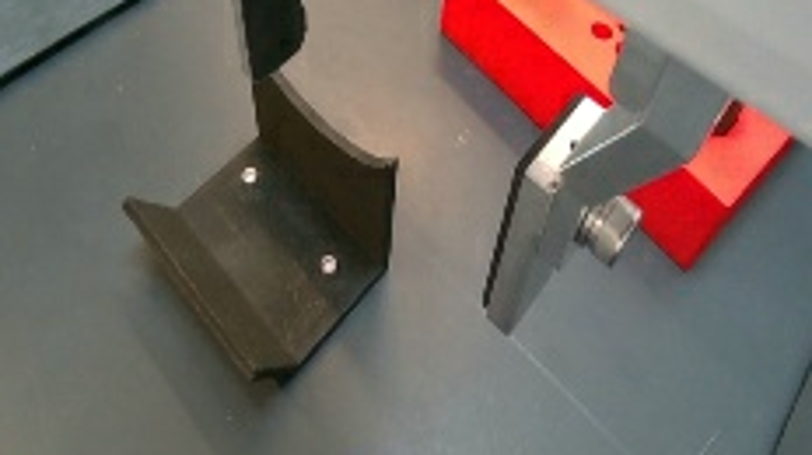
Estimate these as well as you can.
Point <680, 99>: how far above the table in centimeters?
22.7 centimetres

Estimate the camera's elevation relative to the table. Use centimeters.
28.5 centimetres

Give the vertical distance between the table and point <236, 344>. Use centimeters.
3.7 centimetres

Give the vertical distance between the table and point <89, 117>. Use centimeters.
0.0 centimetres

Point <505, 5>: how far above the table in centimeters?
4.9 centimetres

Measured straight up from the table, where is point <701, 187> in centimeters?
4.7 centimetres

